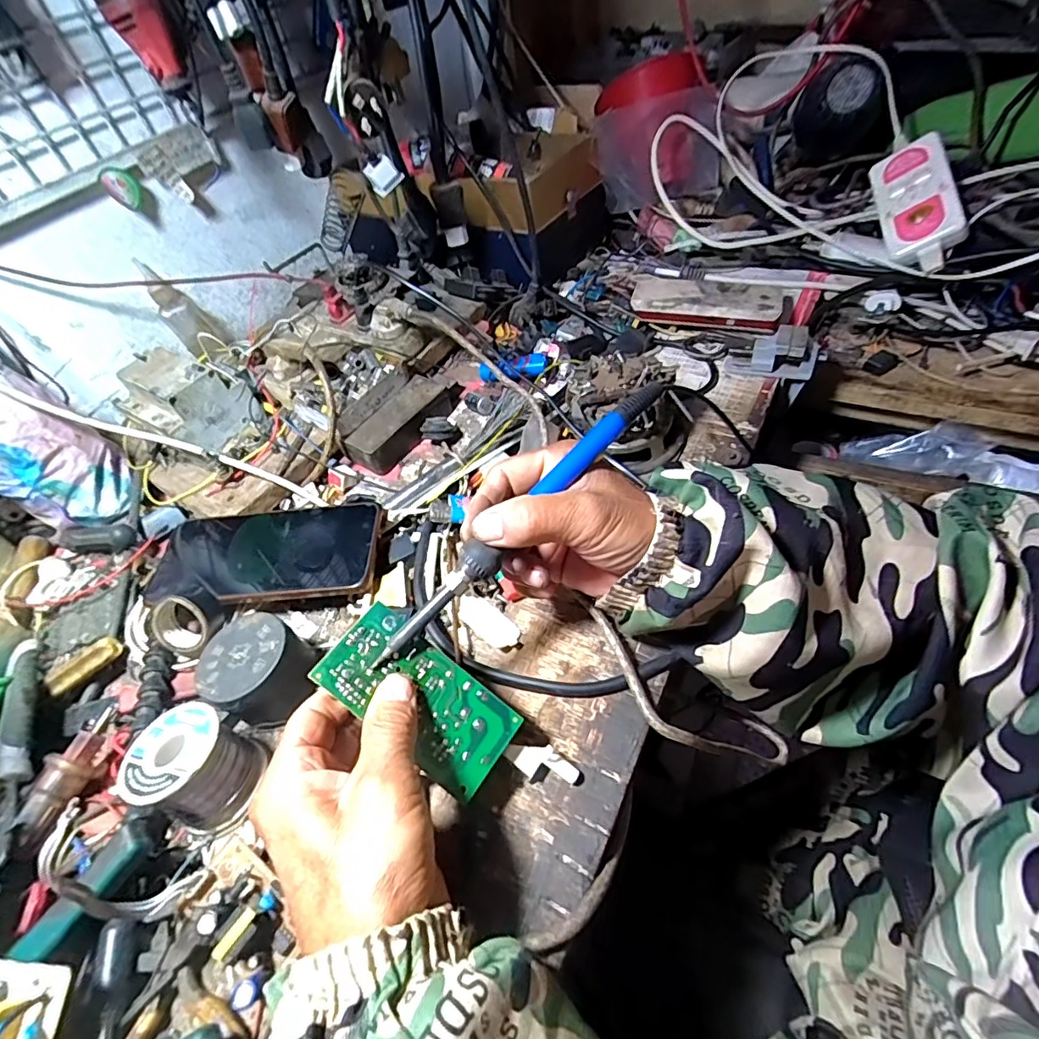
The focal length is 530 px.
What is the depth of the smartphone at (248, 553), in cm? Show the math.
Edge pixels: (156, 569), (377, 547)
Physical size across the line of sight: about 15.9 cm
Apparent size = sqrt((377 - 156)^2 + (569 - 547)^2) = 222 px
Distance from the camera = focal length * physical size / apparent size = 530 * 15.9 / 222 = 38.0 cm
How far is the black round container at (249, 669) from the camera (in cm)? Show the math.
Edge pixels: (291, 629), (218, 710)
Physical size across the line of sight: about 7.0 cm
Apparent size = sqrt((291 - 218)^2 + (710 - 629)^2) = 109 px
Distance from the camera = focal length * physical size / apparent size = 530 * 7.0 / 109 = 34.0 cm
